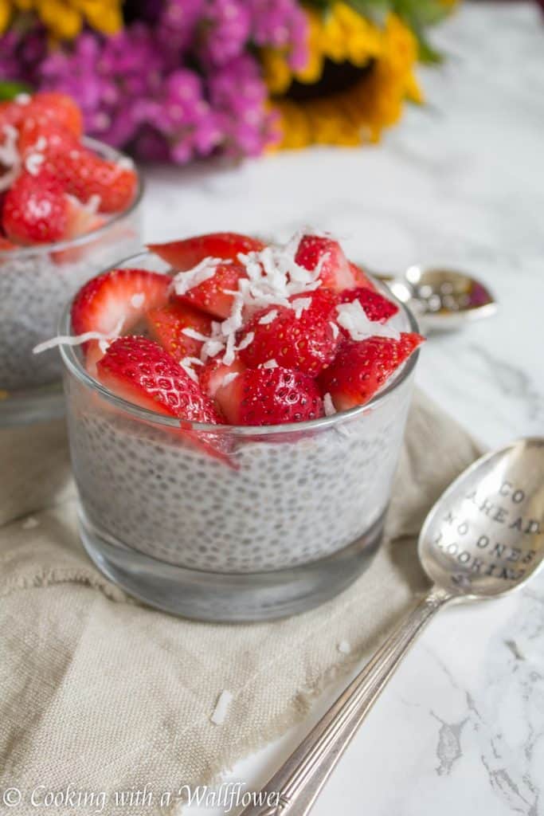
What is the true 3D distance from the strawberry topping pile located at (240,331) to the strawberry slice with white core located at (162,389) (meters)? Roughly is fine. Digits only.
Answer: 0.03
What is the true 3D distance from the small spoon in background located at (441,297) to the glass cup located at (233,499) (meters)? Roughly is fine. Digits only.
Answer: 0.18
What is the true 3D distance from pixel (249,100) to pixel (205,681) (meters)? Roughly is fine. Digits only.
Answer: 0.29
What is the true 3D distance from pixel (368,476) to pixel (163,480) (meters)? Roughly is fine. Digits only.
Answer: 0.05
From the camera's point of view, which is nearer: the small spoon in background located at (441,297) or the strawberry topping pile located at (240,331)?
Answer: strawberry topping pile
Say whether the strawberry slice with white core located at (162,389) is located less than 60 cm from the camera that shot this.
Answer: yep
